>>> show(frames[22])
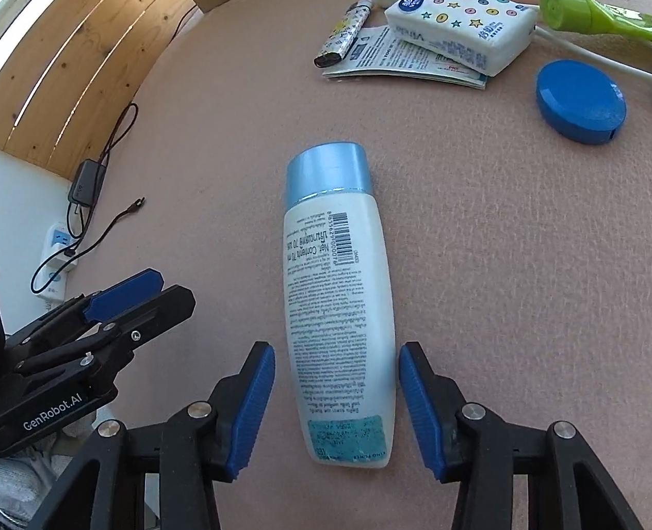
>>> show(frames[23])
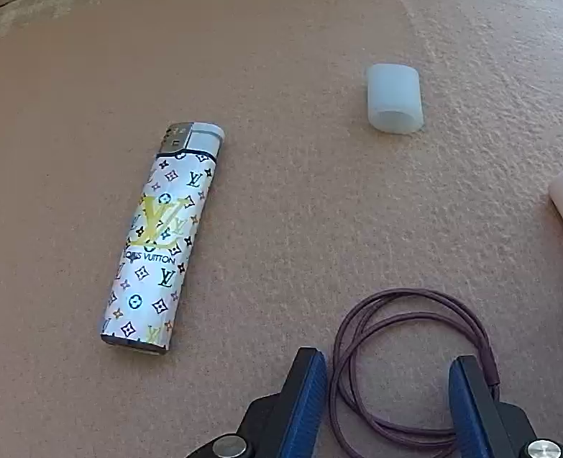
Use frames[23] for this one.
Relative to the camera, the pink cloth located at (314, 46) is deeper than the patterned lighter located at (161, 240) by 56 mm.
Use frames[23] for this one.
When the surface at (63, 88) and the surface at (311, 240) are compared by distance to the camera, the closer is the surface at (311, 240).
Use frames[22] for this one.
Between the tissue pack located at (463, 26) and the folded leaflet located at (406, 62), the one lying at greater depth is the folded leaflet.
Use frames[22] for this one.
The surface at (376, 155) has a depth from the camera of 159 mm.
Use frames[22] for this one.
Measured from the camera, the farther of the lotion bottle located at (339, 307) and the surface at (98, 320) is the surface at (98, 320).
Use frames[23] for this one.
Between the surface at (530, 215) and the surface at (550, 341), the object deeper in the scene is the surface at (530, 215).
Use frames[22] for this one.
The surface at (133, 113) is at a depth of 393 mm.
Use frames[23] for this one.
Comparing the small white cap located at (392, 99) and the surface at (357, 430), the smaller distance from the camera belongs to the surface at (357, 430).
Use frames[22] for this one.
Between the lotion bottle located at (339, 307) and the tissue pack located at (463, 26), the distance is 150 mm.
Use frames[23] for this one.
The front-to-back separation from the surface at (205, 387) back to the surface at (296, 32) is 74 mm.
